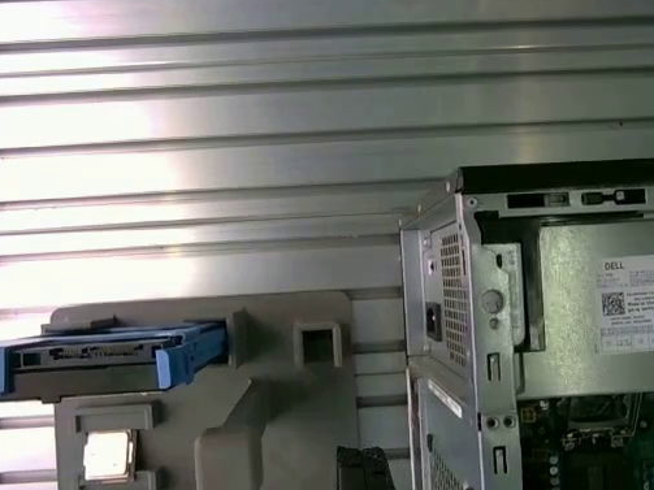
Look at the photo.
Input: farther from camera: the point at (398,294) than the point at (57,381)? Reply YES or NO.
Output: YES
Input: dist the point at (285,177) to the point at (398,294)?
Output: I get 12.1cm.
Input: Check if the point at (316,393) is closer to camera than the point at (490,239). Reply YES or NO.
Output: NO
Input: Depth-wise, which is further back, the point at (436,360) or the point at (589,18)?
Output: The point at (589,18) lies farther out.
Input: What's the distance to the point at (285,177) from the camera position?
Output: Roughly 38.6cm.
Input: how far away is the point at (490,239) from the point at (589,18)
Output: approx 28.7cm
